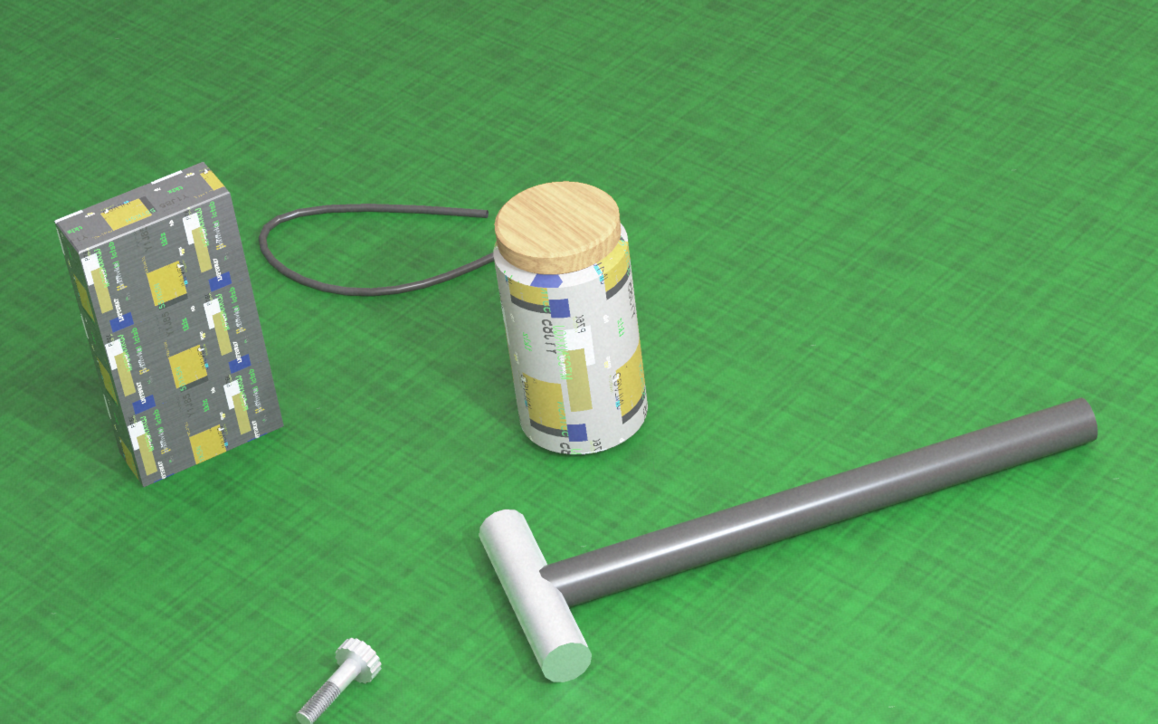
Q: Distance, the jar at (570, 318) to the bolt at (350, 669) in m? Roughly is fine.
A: 0.2
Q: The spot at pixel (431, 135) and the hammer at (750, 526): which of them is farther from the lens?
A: spot at pixel (431, 135)
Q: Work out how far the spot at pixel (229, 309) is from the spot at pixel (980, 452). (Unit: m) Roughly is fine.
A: 0.4
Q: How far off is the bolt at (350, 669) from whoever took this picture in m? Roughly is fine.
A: 1.4
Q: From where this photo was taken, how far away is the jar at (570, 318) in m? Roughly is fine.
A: 1.5
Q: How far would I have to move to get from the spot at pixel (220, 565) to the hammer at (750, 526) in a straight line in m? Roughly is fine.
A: 0.3
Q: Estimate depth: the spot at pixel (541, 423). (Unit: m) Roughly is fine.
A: 1.5
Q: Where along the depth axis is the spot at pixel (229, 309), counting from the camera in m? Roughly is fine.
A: 1.5
